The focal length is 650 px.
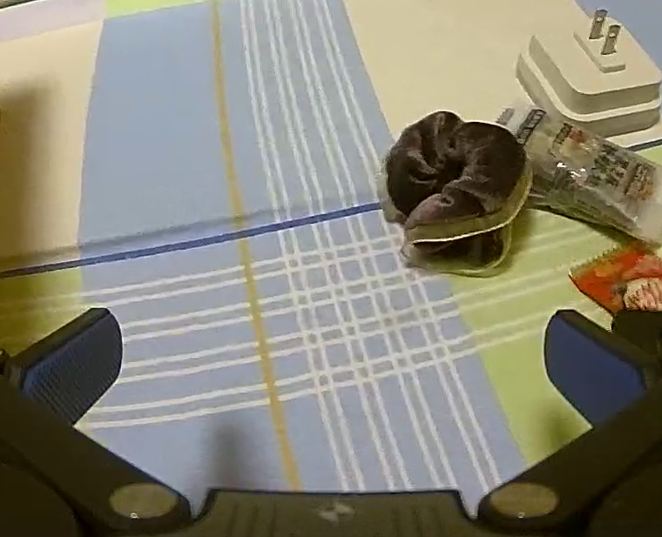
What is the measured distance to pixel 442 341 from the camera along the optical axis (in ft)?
0.790

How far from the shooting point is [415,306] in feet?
0.820

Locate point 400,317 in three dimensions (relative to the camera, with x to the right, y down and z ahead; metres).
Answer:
(0.026, 0.019, 0.247)

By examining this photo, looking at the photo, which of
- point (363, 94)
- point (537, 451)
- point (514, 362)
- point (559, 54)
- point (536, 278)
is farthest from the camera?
point (363, 94)

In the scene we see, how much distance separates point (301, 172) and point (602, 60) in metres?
0.154

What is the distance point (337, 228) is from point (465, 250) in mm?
54

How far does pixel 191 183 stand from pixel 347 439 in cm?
13.5

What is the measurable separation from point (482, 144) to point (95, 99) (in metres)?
0.201

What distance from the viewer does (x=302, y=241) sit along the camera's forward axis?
0.880ft

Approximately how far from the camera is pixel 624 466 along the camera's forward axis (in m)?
0.069

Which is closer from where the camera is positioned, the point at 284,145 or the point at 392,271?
the point at 392,271

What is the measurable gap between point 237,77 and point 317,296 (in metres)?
0.137

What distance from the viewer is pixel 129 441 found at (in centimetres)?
21.9

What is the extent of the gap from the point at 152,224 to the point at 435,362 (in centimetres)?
13.1

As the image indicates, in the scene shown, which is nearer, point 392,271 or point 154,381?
point 154,381

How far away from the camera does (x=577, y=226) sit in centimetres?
27.0

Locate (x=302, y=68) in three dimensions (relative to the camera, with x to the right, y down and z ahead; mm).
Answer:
(-15, -104, 329)

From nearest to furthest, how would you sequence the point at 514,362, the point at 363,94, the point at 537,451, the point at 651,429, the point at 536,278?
the point at 651,429 < the point at 537,451 < the point at 514,362 < the point at 536,278 < the point at 363,94

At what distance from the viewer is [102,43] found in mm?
344

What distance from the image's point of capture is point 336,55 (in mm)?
333

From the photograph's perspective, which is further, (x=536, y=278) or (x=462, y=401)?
(x=536, y=278)

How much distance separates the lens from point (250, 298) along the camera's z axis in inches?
9.96

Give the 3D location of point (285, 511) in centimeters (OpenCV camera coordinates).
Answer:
(-0.5, 2.5, 6.4)
